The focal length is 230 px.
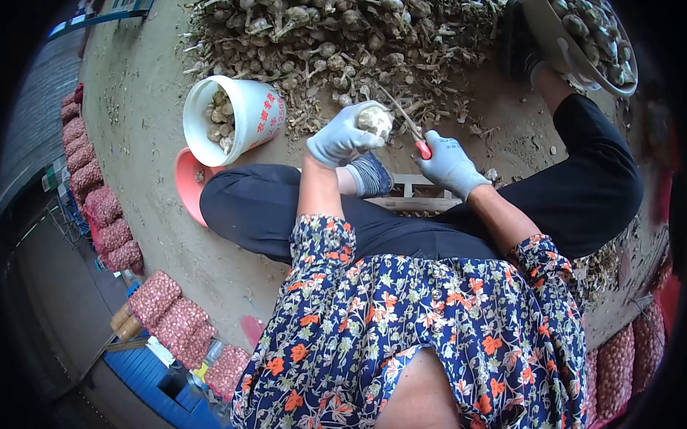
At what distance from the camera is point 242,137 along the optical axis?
49.1 centimetres

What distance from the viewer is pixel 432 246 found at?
29.7cm

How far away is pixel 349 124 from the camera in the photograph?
0.32 meters

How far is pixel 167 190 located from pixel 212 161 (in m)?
0.95

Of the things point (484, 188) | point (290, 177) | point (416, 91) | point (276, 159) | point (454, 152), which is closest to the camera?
point (484, 188)

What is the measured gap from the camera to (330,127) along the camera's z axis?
32.7 cm

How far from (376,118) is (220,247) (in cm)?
117.2

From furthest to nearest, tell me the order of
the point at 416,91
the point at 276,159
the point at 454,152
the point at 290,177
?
the point at 276,159 > the point at 416,91 > the point at 290,177 > the point at 454,152

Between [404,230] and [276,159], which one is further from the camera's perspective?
[276,159]

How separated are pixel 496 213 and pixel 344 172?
13.96 inches

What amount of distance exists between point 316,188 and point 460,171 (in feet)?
0.73

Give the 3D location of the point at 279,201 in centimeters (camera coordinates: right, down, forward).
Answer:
(-11.1, -2.3, 38.2)

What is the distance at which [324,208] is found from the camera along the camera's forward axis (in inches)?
13.80

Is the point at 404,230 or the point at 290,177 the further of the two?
the point at 290,177

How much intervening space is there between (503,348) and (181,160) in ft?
3.85

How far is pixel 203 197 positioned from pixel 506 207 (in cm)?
51.9

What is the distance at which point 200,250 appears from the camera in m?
1.27

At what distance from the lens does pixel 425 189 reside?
0.62m

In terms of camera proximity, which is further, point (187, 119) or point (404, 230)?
point (187, 119)

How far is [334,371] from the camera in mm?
166

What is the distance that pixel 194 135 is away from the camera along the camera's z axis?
55.9 cm

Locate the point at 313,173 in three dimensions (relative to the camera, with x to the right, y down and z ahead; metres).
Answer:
(-0.046, -0.063, 0.347)

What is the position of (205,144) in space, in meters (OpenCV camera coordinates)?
(-0.427, -0.221, 0.584)
